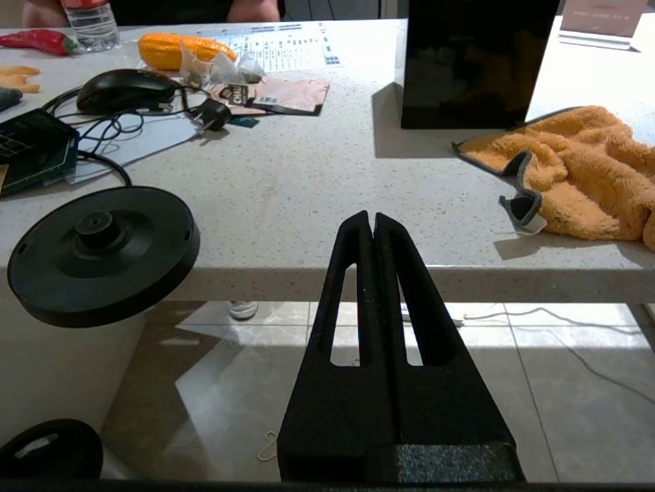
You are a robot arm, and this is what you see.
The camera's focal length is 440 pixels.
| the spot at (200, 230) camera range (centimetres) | 36.2 |
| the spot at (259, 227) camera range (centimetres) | 36.5 |
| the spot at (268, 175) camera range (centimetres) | 42.4 |
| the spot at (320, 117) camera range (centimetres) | 51.7 |
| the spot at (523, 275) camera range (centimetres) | 32.9 |
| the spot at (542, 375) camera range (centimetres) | 120.7 |
